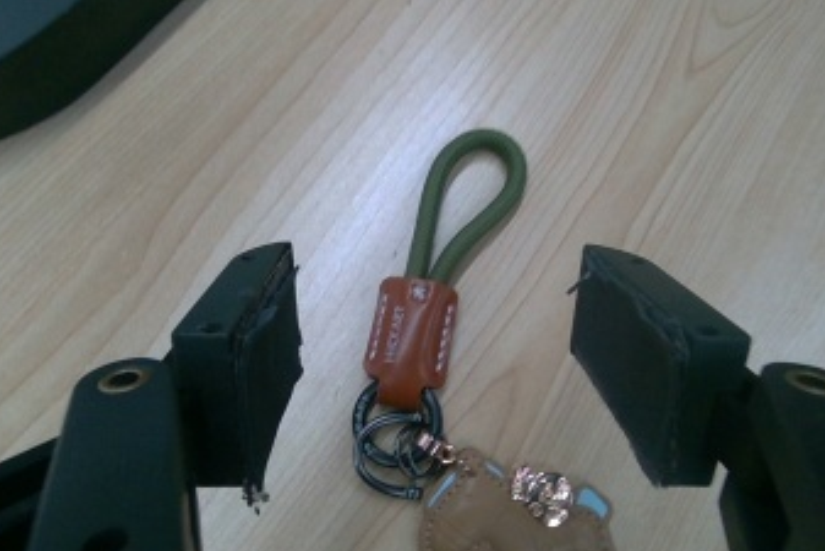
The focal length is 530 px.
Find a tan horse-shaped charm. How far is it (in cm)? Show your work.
Pixel: (515, 532)
Endpoints: (427, 504), (614, 545)
Apparent size = sqrt((614 - 427)^2 + (545 - 504)^2) = 191 px
Physical size: about 5.6 cm
Depth = focal length * physical size / apparent size = 530 * 5.6 / 191 = 15.5 cm
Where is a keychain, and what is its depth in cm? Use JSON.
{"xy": [412, 334], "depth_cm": 16.5}
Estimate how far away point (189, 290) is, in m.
0.179
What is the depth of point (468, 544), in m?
0.155
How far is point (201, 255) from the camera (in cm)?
18.3
